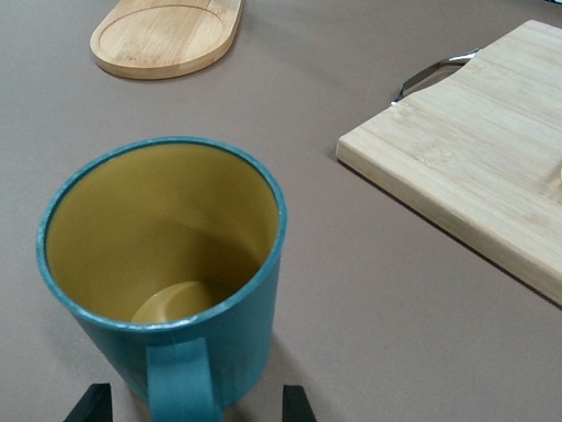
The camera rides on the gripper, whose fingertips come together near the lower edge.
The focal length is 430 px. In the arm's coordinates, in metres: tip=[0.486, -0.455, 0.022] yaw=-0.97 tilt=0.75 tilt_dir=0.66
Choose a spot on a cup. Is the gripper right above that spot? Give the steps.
Cup: pixel (161, 237)
Going straight down, the gripper lands at: (196, 419)
Gap right in the picture ~ -0.017 m
Gap up in the picture ~ 0.078 m
Picture right, in the arm's axes = (cos(yaw), sin(yaw)) = (cos(-0.97), sin(-0.97)) = (0.565, -0.825)
Picture up, in the arm's axes = (-sin(yaw), cos(yaw)) = (0.825, 0.565)
Move = gap right * picture right + gap up * picture up = -0.017 * (0.565, -0.825) + 0.078 * (0.825, 0.565) = (0.055, 0.058) m
Goal = tip + move = (0.486, -0.455) + (0.055, 0.058) = (0.541, -0.397) m
Length of the move = sqrt(0.055**2 + 0.058**2) = 0.080 m
Lined up (within 0.02 m)? 0.080 >= 0.02, so no
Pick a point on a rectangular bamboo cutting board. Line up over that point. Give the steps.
Rectangular bamboo cutting board: pixel (471, 150)
Going straight down, the gripper lands at: (196, 419)
Gap right in the picture ~ 0.169 m
Gap up in the picture ~ 0.165 m
Picture right, in the arm's axes = (cos(yaw), sin(yaw)) = (cos(-0.97), sin(-0.97)) = (0.565, -0.825)
Picture up, in the arm's axes = (-sin(yaw), cos(yaw)) = (0.825, 0.565)
Move = gap right * picture right + gap up * picture up = 0.169 * (0.565, -0.825) + 0.165 * (0.825, 0.565) = (0.232, -0.046) m
Goal = tip + move = (0.486, -0.455) + (0.232, -0.046) = (0.718, -0.501) m
Length of the move = sqrt(0.232**2 + (-0.046)**2) = 0.237 m
Already lined up (within 0.02 m)? 0.237 >= 0.02, so no
